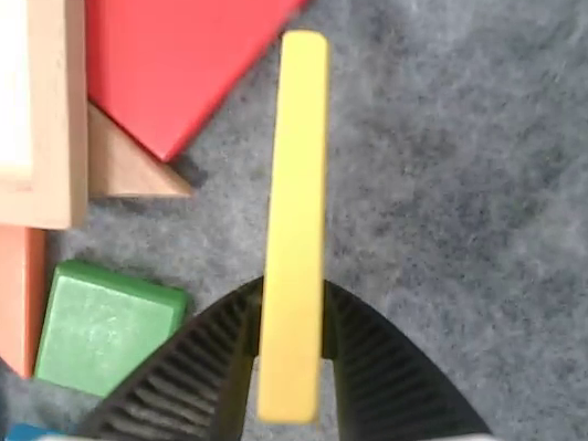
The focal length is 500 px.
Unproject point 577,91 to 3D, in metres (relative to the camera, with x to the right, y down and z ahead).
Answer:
(0.073, -0.033, 0.127)

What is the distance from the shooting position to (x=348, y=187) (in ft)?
0.452

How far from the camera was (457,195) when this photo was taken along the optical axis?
137 mm

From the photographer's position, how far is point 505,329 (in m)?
0.146

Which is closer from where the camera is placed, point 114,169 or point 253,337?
point 253,337

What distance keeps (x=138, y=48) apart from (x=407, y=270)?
92 millimetres

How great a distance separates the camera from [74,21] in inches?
4.67

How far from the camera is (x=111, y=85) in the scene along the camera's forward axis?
12.6 centimetres

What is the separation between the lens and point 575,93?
0.417 feet

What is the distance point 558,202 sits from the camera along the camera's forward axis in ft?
0.445

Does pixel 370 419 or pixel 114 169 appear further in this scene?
pixel 114 169

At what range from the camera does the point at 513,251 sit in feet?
0.460

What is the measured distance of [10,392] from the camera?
0.522 feet

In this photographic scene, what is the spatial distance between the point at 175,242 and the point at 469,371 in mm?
95

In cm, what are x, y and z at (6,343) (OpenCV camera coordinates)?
(-8.0, 3.4, 14.4)

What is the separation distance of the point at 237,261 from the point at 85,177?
0.149 ft

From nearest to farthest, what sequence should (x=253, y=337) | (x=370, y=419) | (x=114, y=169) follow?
(x=370, y=419), (x=253, y=337), (x=114, y=169)

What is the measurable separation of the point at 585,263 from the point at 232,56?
0.366 feet

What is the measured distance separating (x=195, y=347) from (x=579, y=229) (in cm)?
10.8

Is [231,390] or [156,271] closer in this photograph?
[231,390]

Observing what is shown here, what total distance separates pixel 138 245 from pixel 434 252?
0.084 meters

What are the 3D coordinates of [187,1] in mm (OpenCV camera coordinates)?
(-25, -52, 120)

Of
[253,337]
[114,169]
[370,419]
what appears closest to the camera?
[370,419]
